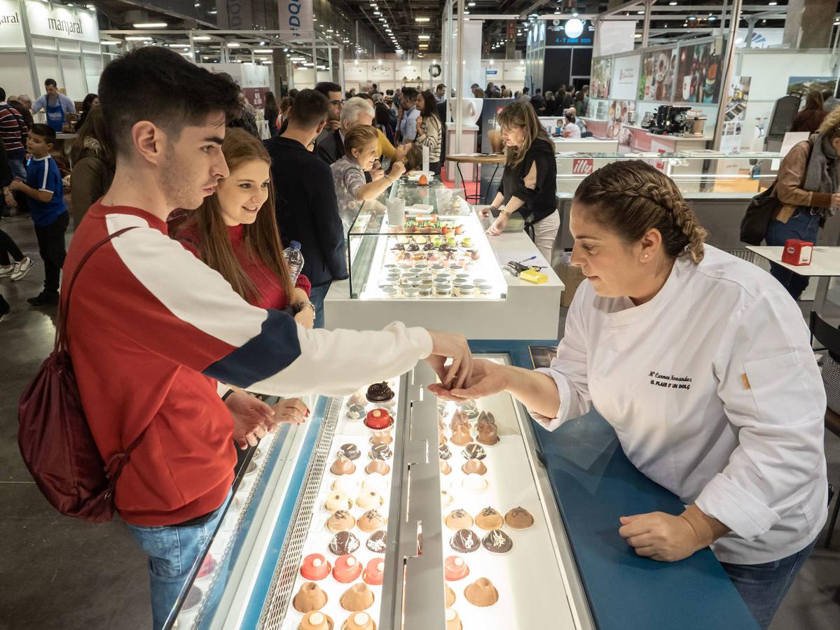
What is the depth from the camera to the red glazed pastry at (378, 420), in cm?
182.7
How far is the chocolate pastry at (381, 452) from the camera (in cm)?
167.3
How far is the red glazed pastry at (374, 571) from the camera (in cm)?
127.4
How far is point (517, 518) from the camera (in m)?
1.50
